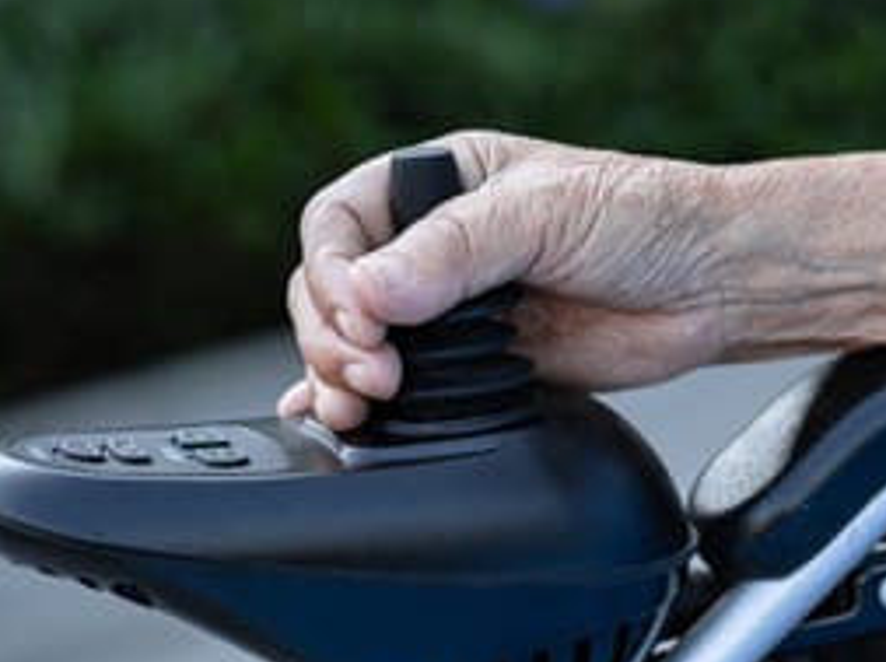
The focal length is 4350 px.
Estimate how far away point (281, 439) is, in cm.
113.7
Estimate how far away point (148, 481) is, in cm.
109.4
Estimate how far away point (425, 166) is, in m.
1.161
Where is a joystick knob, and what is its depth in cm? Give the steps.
Pixel: (450, 341)
Opposite edges: (421, 148), (464, 432)
Span in the image = √((464 - 421)² + (432 - 148)²) = 287 px
Real span ≈ 7.4 cm
Distance from the camera = focal length · real span / span in the image = 4350 · 7.4 / 287 = 112.2 cm
